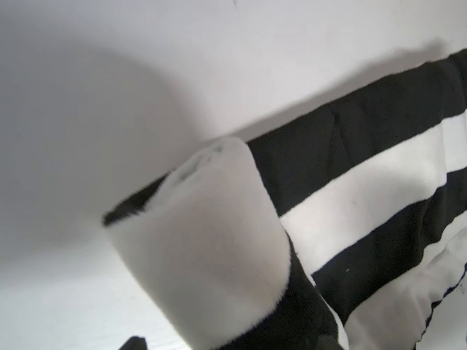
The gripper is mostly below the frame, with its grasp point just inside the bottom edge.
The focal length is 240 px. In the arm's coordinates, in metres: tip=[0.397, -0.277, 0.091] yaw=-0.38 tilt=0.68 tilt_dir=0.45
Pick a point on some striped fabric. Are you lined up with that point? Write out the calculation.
Striped fabric: pixel (368, 176)
Going straight down, the gripper lands at: (181, 292)
Error right in the image ≈ 0.169 m
Error up in the image ≈ 0.081 m
Image right, in the arm's axes = (cos(yaw), sin(yaw)) = (cos(-0.38), sin(-0.38)) = (0.929, -0.371)
Image up, in the arm's axes = (-sin(yaw), cos(yaw)) = (0.371, 0.929)
Move = error right × image right + error up × image up = 0.169 × (0.929, -0.371) + 0.081 × (0.371, 0.929) = (0.187, 0.013) m
Goal = tip + move = (0.397, -0.277) + (0.187, 0.013) = (0.584, -0.264) m
Length of the move = √(0.187² + 0.013²) = 0.187 m
Lined up (within 0.02 m)? 0.187 ≥ 0.02, so no
